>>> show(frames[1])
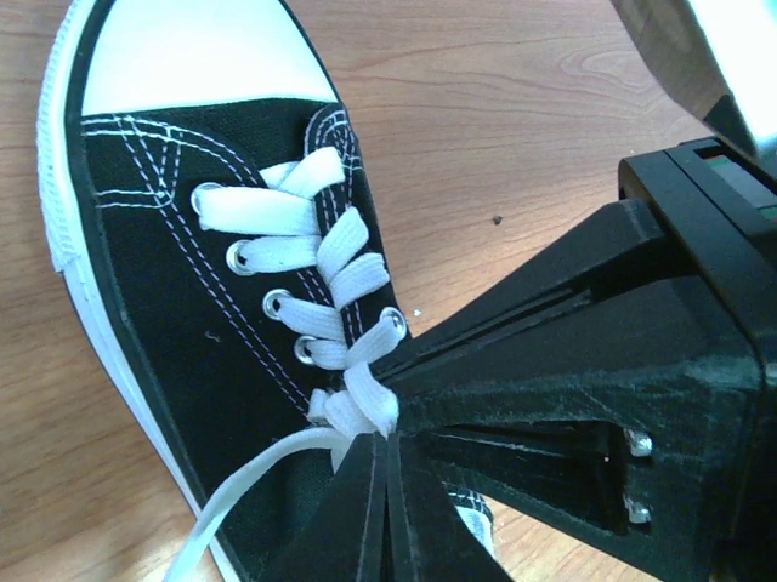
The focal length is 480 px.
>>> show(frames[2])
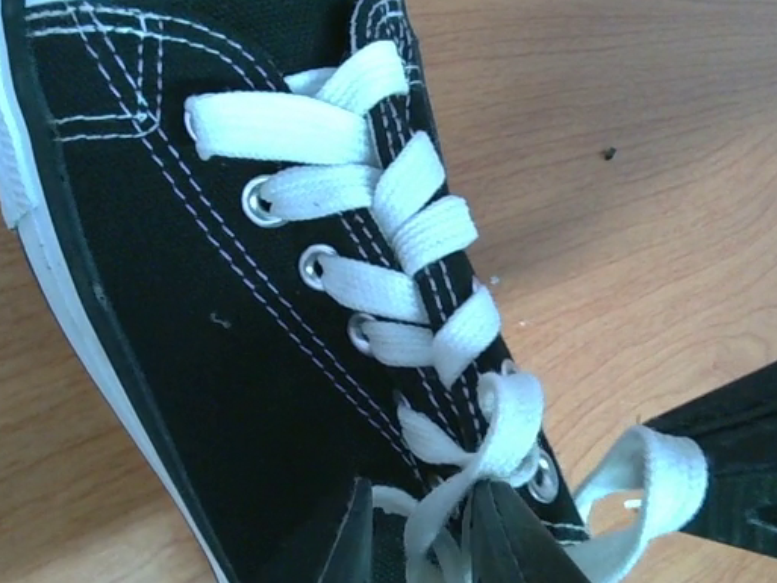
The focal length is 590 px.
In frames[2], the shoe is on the left.
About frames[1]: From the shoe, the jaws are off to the right as seen in the photo.
